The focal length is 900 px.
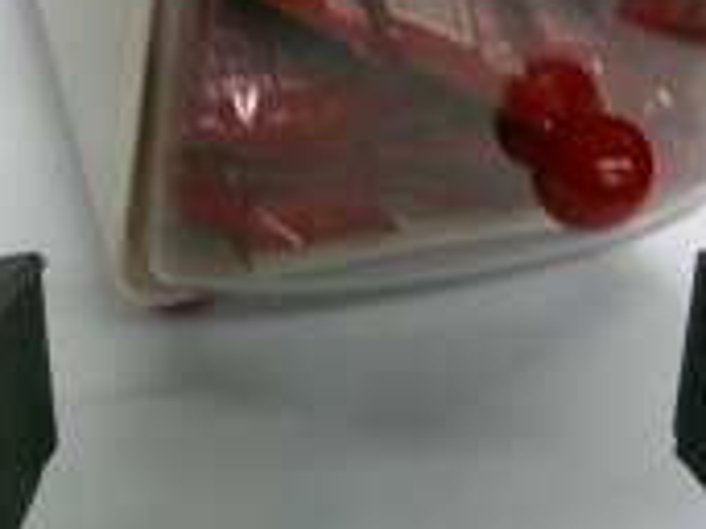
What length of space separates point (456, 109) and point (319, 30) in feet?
0.093

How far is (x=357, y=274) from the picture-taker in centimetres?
15.9

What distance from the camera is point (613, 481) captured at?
16.5cm

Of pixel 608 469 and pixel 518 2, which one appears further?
pixel 608 469

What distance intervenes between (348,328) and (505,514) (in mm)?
44

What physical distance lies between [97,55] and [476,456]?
0.094 metres

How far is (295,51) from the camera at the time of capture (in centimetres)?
12.3

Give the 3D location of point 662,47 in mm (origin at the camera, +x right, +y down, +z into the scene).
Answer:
(50, -35, 147)

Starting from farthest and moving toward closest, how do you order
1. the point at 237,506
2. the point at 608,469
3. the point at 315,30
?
the point at 608,469
the point at 237,506
the point at 315,30

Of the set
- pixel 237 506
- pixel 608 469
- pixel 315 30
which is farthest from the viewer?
pixel 608 469

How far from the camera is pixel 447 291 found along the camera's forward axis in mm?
187

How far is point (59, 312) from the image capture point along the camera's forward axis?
16.0 cm

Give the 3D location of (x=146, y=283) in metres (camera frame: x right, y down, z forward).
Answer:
(-0.033, 0.003, 0.142)

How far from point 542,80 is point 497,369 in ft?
0.203

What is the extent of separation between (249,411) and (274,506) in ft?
0.059

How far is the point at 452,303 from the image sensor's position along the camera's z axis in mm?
185

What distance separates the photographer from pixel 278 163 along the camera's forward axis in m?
0.134

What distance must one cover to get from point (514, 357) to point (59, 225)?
93 mm

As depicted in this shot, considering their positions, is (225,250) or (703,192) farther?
(703,192)

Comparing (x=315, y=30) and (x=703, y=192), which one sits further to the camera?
(x=703, y=192)

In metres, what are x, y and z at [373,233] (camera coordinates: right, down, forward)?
(0.003, -0.005, 0.152)

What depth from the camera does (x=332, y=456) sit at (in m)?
0.154

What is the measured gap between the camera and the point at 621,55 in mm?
145
